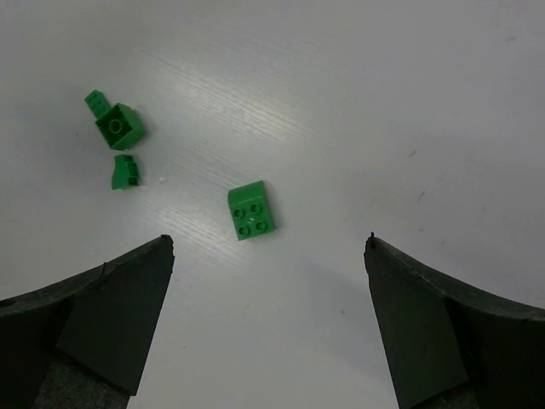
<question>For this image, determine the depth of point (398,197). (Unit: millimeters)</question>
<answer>286</answer>
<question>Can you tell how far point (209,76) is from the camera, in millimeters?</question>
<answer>315</answer>
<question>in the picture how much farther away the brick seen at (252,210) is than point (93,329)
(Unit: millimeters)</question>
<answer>204</answer>
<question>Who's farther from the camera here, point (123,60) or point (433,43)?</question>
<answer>point (123,60)</answer>
